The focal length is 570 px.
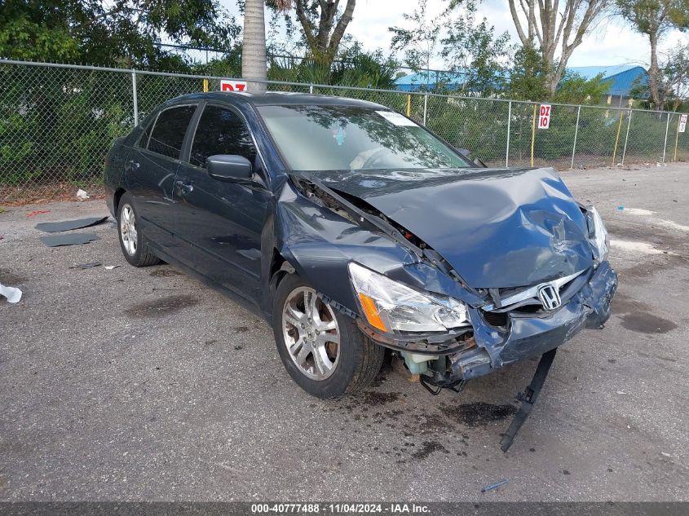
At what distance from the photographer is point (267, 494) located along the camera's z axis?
2.54 m

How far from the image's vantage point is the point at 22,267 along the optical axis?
5.78 meters

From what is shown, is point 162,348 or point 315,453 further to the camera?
point 162,348

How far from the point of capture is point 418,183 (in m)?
3.51

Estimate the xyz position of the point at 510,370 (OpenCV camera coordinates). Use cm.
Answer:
(109, 74, 372)

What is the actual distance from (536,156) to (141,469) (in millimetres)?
16136

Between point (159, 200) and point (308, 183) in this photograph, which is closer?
point (308, 183)

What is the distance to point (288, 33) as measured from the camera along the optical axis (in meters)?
16.7

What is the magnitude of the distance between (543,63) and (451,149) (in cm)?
1611

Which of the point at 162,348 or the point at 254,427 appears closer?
the point at 254,427

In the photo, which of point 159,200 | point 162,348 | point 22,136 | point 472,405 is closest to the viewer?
point 472,405

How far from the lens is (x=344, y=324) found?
9.73 feet

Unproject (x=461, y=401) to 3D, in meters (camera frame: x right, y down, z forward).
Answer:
(0.69, 0.85, 3.36)

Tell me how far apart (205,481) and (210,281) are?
1.93m

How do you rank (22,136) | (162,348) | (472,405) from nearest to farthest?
(472,405) < (162,348) < (22,136)

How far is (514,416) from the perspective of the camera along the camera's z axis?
3.21 metres

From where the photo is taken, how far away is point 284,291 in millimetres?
3332

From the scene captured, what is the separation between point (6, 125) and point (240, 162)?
7338mm

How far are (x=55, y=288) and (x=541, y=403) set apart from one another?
4.26 metres

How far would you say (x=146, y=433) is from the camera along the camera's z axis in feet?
9.78

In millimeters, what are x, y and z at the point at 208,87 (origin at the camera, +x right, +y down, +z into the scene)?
(-2499, -3128, 10430)

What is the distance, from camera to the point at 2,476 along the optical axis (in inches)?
103

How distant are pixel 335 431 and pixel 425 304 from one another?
90 centimetres
